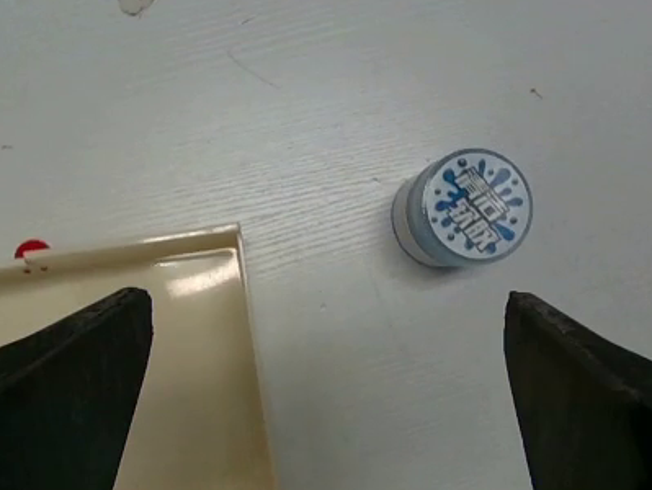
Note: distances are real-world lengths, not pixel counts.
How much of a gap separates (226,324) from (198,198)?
79 mm

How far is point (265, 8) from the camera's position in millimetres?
407

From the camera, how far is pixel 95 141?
0.392 m

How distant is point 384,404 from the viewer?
40.2cm

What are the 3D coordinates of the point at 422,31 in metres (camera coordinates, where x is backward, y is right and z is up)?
(-0.418, 0.064, 0.141)

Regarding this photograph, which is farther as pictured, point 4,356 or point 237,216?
point 237,216

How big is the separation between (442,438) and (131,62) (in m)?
0.304

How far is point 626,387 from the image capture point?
0.285ft

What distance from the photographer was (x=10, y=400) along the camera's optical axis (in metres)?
0.092

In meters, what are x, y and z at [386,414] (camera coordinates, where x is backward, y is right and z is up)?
(-0.401, 0.038, -0.105)

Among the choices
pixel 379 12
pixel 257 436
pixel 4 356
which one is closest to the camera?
pixel 4 356

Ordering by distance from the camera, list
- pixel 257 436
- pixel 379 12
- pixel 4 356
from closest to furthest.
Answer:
pixel 4 356 → pixel 257 436 → pixel 379 12

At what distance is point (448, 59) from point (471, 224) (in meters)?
0.135

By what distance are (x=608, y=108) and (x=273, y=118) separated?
228 millimetres

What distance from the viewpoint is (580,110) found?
1.402 ft

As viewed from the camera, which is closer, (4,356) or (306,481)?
(4,356)

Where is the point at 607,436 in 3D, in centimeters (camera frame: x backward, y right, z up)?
(-8.8, 3.9, -2.7)

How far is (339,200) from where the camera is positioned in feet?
1.332

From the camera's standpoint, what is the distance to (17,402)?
0.093 meters

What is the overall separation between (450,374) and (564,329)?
0.303 m

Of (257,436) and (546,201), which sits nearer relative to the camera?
(257,436)

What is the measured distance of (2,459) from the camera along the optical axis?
0.294ft

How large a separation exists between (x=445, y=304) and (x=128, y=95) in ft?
0.777
